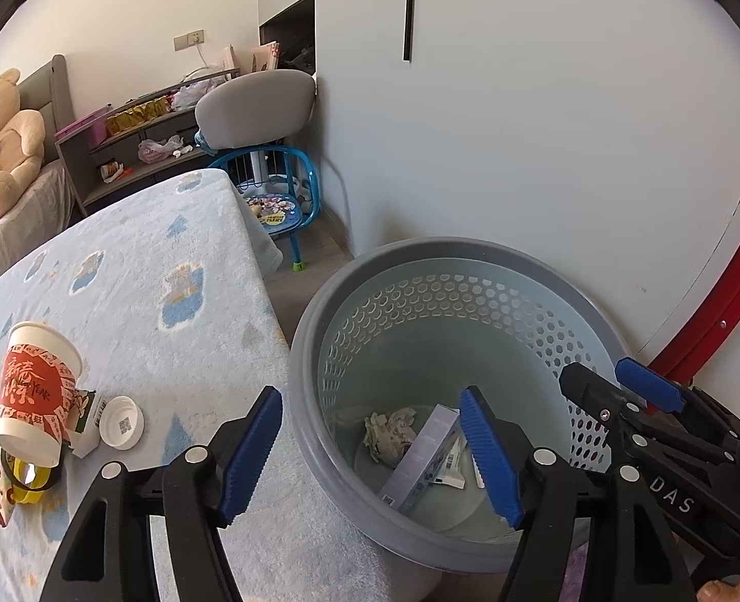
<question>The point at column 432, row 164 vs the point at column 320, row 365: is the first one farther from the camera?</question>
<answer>yep</answer>
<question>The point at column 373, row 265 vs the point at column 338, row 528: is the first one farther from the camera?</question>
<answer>yep</answer>
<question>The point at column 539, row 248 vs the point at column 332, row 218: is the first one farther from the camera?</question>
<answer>nope</answer>
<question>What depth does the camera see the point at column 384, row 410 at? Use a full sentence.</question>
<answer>The range from the camera to the point at column 384, row 410 is 39.1 cm.</answer>
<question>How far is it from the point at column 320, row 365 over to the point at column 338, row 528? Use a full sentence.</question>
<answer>Measured point to point, the point at column 320, row 365 and the point at column 338, row 528 are 10.4 cm apart.</answer>
